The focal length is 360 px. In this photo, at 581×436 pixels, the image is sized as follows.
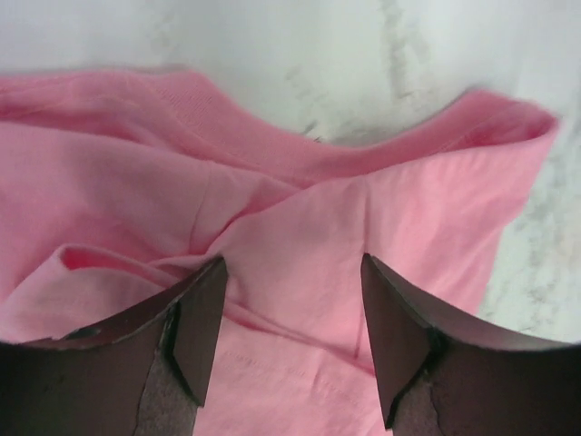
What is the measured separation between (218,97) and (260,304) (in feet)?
0.293

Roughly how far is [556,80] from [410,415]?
0.215 m

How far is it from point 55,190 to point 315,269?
0.106 m

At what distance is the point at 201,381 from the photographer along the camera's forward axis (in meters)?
0.107

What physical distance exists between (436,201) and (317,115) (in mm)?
77

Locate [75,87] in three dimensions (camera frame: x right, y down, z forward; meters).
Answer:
(-0.072, -0.043, 0.115)

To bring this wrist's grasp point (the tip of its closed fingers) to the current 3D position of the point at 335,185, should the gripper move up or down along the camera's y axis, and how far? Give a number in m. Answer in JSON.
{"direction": "up", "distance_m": 0.034}

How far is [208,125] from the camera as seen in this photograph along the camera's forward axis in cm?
13.5

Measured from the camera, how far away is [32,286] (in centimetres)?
12.0

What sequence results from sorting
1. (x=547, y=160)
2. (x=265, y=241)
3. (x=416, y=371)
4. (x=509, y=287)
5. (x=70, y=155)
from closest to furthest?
(x=416, y=371)
(x=70, y=155)
(x=265, y=241)
(x=547, y=160)
(x=509, y=287)

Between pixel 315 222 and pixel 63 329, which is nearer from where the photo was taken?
pixel 63 329

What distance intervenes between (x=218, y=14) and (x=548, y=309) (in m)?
0.303

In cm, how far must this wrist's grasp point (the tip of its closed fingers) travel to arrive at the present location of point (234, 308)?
3.3

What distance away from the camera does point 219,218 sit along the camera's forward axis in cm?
14.2

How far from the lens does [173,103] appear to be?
0.417ft

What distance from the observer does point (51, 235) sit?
12.3 cm

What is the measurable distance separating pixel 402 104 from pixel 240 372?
0.147 metres

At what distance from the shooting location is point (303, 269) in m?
0.161

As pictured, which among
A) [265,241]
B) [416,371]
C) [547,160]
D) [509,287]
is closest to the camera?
[416,371]

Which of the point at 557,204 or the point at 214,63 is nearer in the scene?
the point at 214,63

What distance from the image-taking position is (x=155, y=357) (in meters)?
0.074

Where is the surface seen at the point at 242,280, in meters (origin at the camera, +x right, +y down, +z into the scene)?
(-0.023, 0.026, 0.153)

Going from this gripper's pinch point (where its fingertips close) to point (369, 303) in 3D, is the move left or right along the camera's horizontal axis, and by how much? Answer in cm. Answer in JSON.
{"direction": "right", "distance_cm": 2.9}

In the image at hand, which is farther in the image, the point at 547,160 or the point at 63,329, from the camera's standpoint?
the point at 547,160

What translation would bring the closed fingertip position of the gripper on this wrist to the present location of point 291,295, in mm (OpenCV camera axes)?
(0, 16, 14)

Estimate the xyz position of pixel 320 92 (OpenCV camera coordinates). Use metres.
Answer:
(0.010, -0.054, 0.150)

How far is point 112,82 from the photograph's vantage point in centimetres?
11.8
